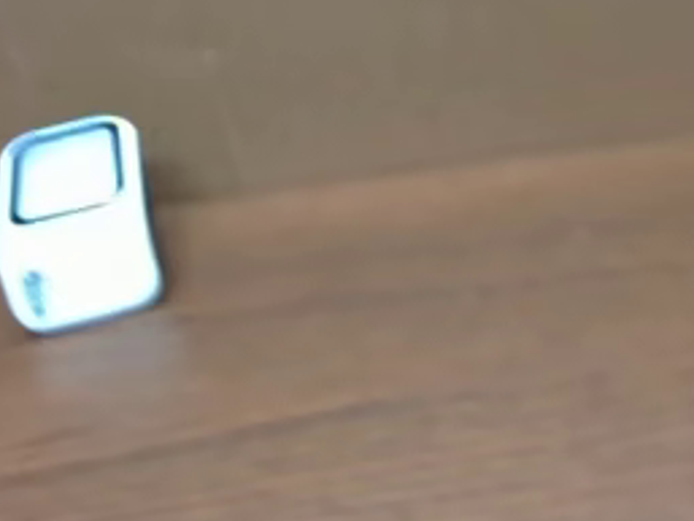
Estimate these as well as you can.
* **far object the spot at [152, 319] vs the spot at [155, 500]:** the spot at [152, 319]
* **the spot at [163, 41] distance from lens:** 627 mm
* **distance the spot at [112, 52] to the spot at [155, 500]:** 357 mm
